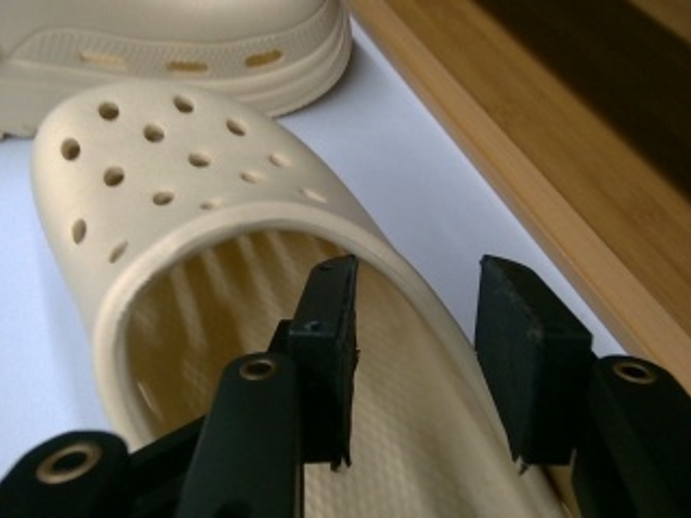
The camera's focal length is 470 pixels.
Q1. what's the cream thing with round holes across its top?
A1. It's a cream clog-style shoe.

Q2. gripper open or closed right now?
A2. Open, with a gap between the jaws.

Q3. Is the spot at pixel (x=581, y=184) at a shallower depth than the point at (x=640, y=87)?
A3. Yes

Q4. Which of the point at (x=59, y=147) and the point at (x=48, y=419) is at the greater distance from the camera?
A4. The point at (x=48, y=419)

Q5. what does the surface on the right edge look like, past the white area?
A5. It's brown wood with visible grain.

